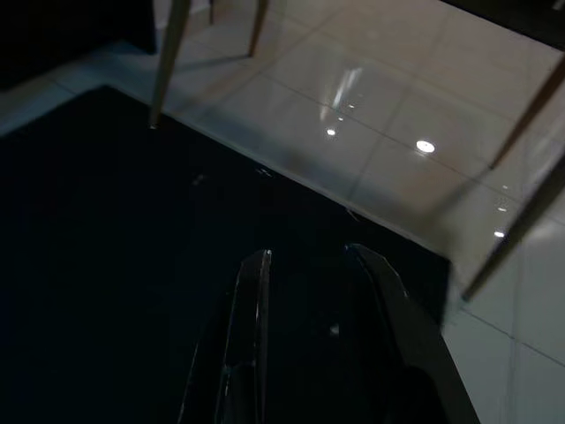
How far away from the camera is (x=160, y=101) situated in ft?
3.48

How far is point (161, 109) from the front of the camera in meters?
1.09

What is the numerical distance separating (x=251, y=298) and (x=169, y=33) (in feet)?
3.23

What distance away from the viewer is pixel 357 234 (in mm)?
1034

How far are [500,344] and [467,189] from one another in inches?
21.14

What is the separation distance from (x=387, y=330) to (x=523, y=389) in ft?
3.48

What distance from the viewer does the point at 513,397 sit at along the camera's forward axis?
2.794ft

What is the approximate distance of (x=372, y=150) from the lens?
50.31 inches

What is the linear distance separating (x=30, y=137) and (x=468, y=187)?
1399 mm

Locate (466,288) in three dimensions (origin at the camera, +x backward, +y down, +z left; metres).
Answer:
(-0.976, 0.218, -0.499)

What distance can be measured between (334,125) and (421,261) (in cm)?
58.0

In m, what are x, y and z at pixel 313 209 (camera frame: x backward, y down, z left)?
(-1.057, 0.004, -0.089)

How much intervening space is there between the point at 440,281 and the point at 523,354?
26.2cm

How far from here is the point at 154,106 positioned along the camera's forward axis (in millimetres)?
1068

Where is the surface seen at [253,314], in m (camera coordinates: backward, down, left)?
(-0.075, 0.022, 0.006)

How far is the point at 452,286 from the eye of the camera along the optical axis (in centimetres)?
99.3

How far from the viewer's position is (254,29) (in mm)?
1364

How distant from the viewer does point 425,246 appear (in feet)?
3.48
